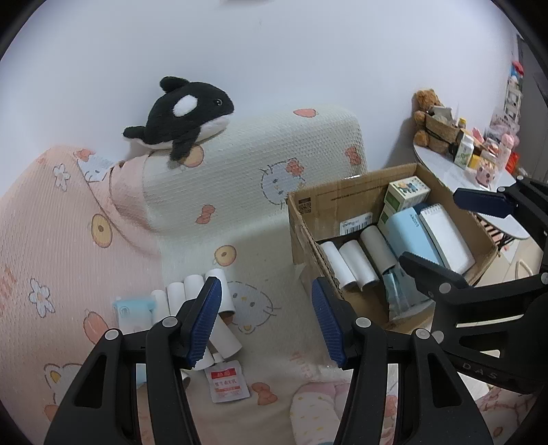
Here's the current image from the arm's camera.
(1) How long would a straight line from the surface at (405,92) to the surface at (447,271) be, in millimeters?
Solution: 802 mm
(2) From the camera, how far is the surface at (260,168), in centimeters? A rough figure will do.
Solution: 43 cm
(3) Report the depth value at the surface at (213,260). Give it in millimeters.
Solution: 484 mm
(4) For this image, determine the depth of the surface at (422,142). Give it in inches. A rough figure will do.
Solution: 23 in
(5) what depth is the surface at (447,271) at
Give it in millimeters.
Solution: 81 mm
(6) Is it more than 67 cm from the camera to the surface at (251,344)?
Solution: No
